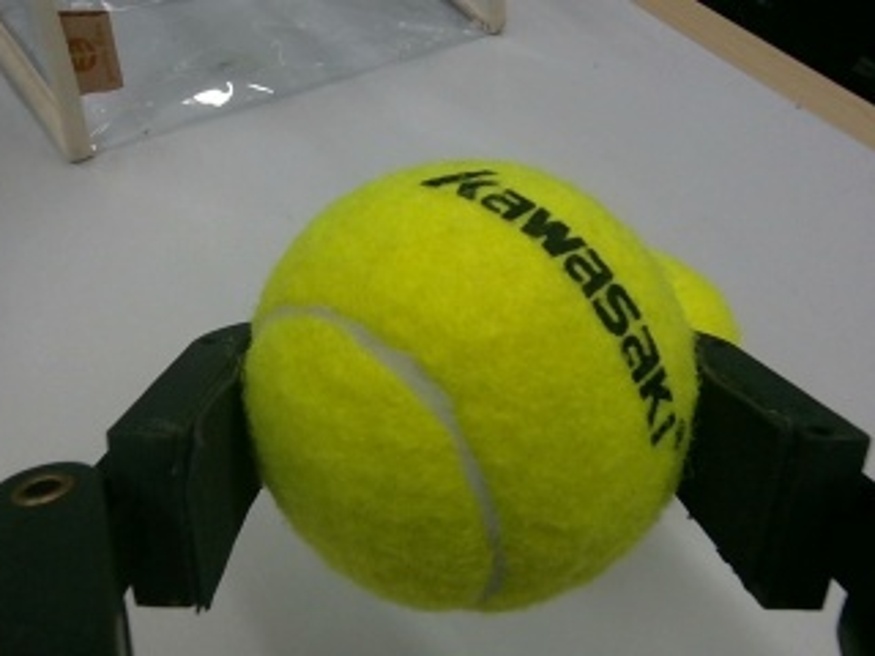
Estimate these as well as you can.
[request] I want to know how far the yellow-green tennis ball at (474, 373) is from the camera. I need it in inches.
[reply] 2.6
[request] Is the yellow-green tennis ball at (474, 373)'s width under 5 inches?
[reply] Yes.
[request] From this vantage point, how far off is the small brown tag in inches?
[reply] 9.0
